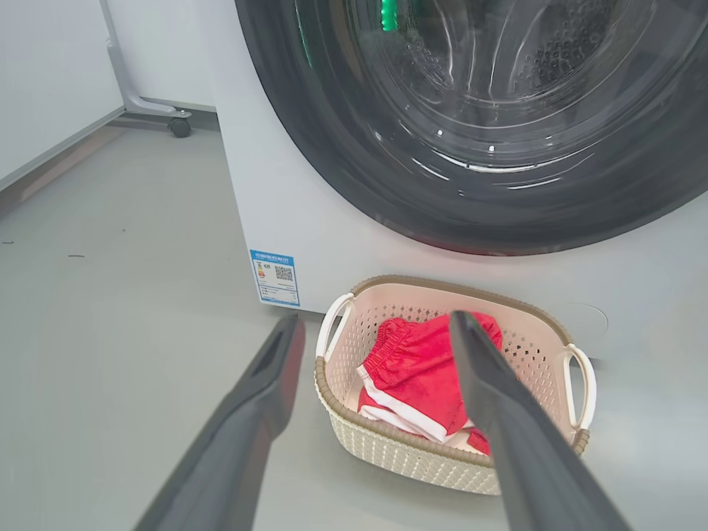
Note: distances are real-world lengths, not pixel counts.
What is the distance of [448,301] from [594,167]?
0.22m

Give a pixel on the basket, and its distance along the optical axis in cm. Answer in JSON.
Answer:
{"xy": [417, 461], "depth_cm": 35.2}

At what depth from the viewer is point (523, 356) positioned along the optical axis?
0.45 m

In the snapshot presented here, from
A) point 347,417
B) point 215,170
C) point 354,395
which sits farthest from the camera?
point 215,170

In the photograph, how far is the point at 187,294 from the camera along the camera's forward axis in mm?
630

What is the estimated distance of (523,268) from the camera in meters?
0.43

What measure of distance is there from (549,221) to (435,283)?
0.15 meters

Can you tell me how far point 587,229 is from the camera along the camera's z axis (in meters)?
0.35

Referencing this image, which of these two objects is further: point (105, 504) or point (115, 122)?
point (115, 122)

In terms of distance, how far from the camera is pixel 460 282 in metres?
0.47

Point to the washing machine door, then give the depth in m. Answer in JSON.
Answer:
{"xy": [355, 145], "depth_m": 0.369}

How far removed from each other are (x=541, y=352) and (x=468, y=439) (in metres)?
0.14

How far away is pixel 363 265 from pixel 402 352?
0.12 meters

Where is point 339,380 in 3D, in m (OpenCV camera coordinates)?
(-0.016, 0.134, 0.424)

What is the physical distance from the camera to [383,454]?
36.9cm

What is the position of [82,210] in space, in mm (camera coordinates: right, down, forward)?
(-571, -115, 796)

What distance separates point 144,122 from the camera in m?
1.06

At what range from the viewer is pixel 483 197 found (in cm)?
36.7

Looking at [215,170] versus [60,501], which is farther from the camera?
[215,170]
